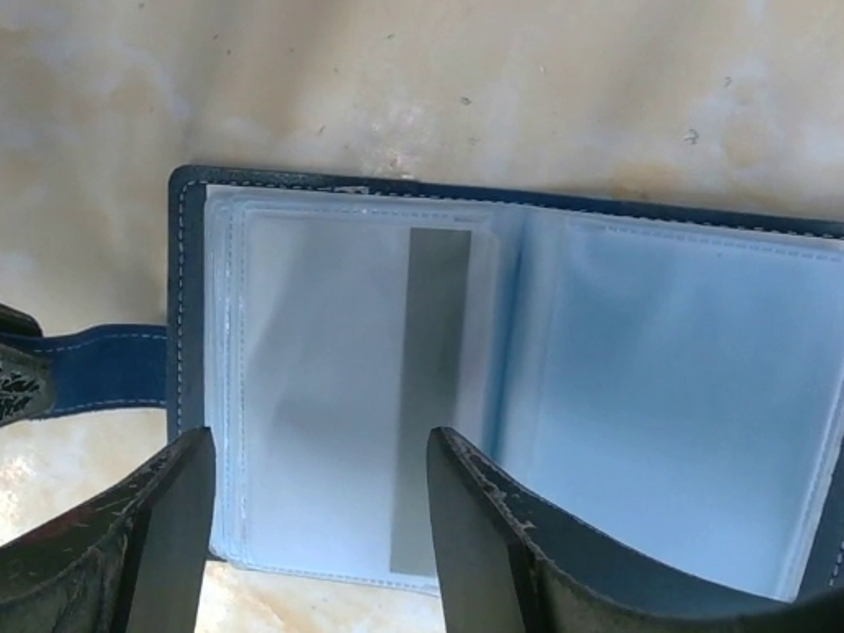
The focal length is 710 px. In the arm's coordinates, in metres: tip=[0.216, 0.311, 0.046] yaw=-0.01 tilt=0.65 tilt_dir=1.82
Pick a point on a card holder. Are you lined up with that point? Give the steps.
Card holder: pixel (663, 350)
Where the gripper would land if it went straight down: (339, 406)
Offset right in the image ≈ 0.068 m
Offset up in the image ≈ 0.022 m
Image right, in the arm's axes = (cos(yaw), sin(yaw)) = (cos(-0.01), sin(-0.01)) = (1.000, -0.010)
Image up, in the arm's axes = (-sin(yaw), cos(yaw)) = (0.010, 1.000)
Move = offset right × image right + offset up × image up = 0.068 × (1.000, -0.010) + 0.022 × (0.010, 1.000) = (0.068, 0.021) m
New position = tip + move = (0.216, 0.311) + (0.068, 0.021) = (0.284, 0.332) m
Distance to move = √(0.068² + 0.021²) = 0.071 m
Lined up (within 0.02 m)? 0.071 ≥ 0.02, so no
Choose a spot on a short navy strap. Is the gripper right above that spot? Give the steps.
Short navy strap: pixel (105, 359)
Where the gripper would land if it went straight down: (339, 406)
Offset right in the image ≈ -0.052 m
Offset up in the image ≈ 0.013 m
Image right, in the arm's axes = (cos(yaw), sin(yaw)) = (cos(-0.01), sin(-0.01)) = (1.000, -0.010)
Image up, in the arm's axes = (-sin(yaw), cos(yaw)) = (0.010, 1.000)
Move = offset right × image right + offset up × image up = -0.052 × (1.000, -0.010) + 0.013 × (0.010, 1.000) = (-0.052, 0.014) m
New position = tip + move = (0.216, 0.311) + (-0.052, 0.014) = (0.164, 0.325) m
Distance to move = √((-0.052)² + 0.014²) = 0.054 m
Lined up (within 0.02 m)? 0.054 ≥ 0.02, so no
